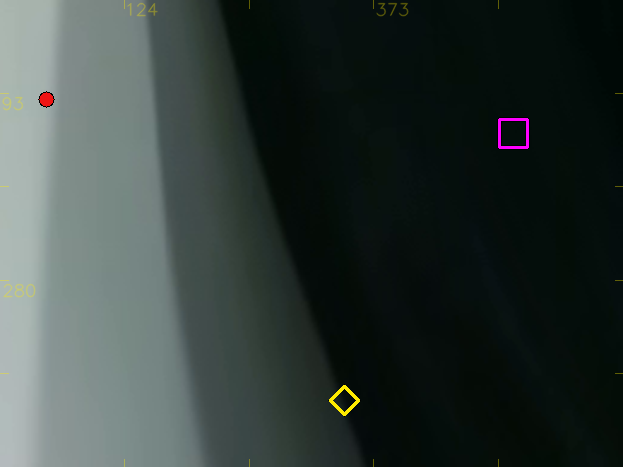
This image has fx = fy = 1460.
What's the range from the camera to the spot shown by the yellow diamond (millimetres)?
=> 204 millimeters
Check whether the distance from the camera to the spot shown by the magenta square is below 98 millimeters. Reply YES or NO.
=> NO
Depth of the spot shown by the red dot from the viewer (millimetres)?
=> 189 millimeters
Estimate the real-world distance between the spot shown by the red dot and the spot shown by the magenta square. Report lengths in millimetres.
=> 81 millimeters
